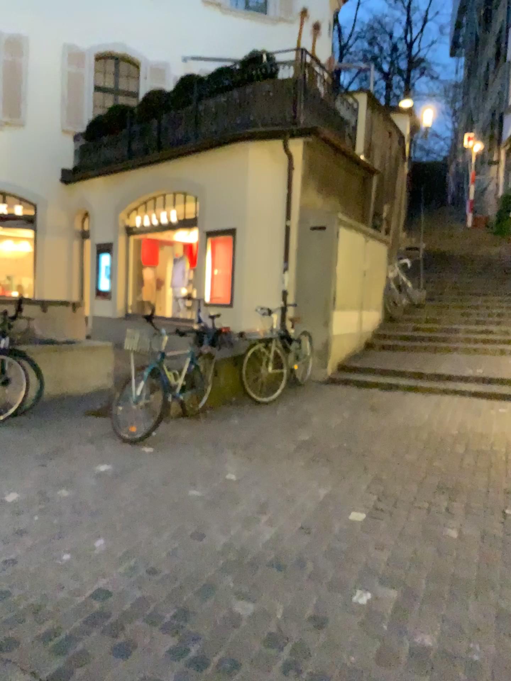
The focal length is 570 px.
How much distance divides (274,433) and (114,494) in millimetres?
1675

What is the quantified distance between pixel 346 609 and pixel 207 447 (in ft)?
7.42

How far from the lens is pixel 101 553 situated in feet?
9.30

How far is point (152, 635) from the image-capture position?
2.23 metres

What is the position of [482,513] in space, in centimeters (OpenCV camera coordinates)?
(136, 108, 341)

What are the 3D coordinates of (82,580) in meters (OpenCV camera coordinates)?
(-0.78, 1.12, 2.59)

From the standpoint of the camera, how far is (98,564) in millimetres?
2730

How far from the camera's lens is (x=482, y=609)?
245 cm

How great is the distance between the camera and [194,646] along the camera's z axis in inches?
86.1

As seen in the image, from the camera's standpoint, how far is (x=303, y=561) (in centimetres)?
281

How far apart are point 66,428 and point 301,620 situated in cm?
315

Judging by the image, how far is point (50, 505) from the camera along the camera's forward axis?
3377 millimetres

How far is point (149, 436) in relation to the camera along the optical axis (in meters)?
4.69

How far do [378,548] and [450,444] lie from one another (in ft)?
6.36

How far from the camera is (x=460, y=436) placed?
4.82 metres

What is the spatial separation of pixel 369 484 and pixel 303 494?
504mm

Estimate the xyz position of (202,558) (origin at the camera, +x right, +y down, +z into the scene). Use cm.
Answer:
(-26, 112, 282)
